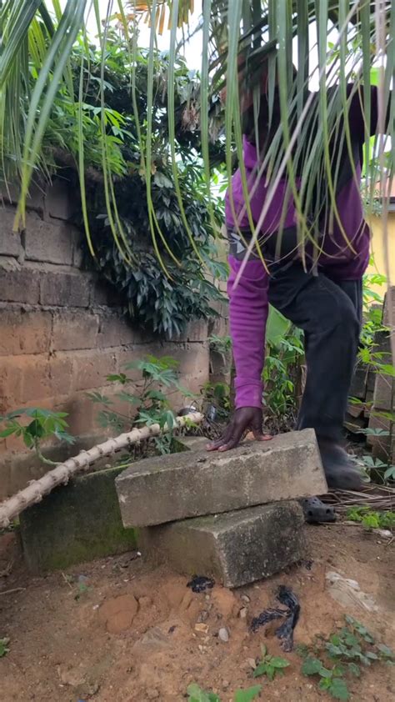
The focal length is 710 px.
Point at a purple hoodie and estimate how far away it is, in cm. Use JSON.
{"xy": [327, 261], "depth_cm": 173.1}
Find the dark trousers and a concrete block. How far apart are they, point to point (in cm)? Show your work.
Dark trousers: at (322, 340), depth ~ 168.7 cm
Concrete block: at (221, 479), depth ~ 167.9 cm
Difference across the image ~ 40.7 cm
Depth difference = 168.7 - 167.9 = 0.8 cm
Straight-line distance = sqrt(difference across the image**2 + depth difference**2) = sqrt(40.7**2 + 0.8**2) = 40.7 cm
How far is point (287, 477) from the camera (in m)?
1.65
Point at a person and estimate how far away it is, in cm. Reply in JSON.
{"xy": [301, 288], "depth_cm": 171.9}
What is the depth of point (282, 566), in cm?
163.9
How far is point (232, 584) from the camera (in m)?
1.59
